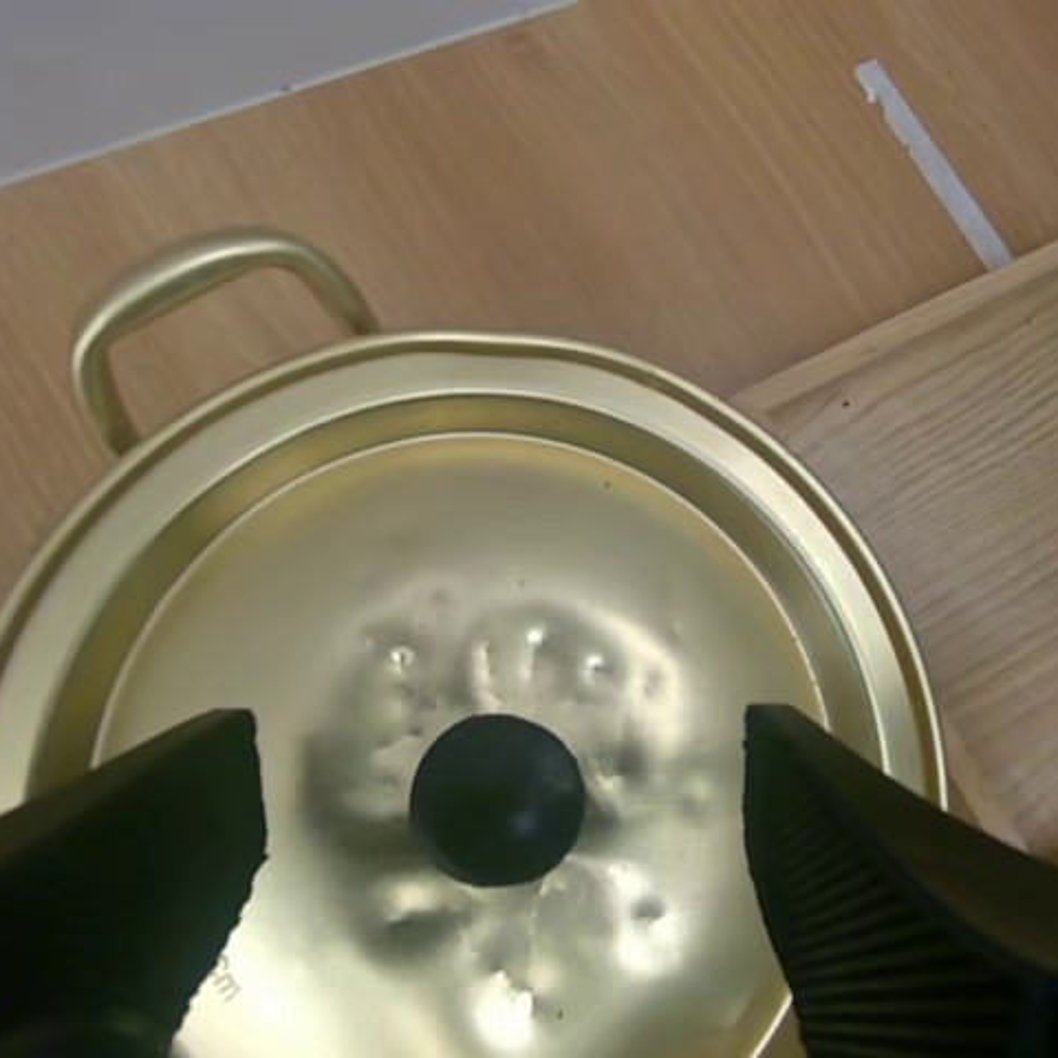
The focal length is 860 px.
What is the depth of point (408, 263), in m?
0.25
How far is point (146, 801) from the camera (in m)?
0.09
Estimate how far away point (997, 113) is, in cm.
30.6
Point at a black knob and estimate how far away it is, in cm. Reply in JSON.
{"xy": [499, 799], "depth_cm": 12.2}
